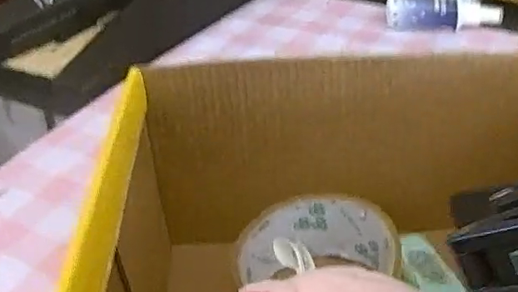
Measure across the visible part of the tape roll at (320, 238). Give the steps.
Physical size: about 7.8 cm
Edges: (237, 241), (396, 233)
Size in pixels = sqrt((396 - 237)^2 + (241 - 233)^2) = 159 px
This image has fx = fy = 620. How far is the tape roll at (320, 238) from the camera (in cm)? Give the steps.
Depth = focal length * physical size / size in pixels = 620 * 7.8 / 159 = 30.4 cm
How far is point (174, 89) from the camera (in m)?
0.300
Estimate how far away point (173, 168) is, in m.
0.324
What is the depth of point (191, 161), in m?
0.323
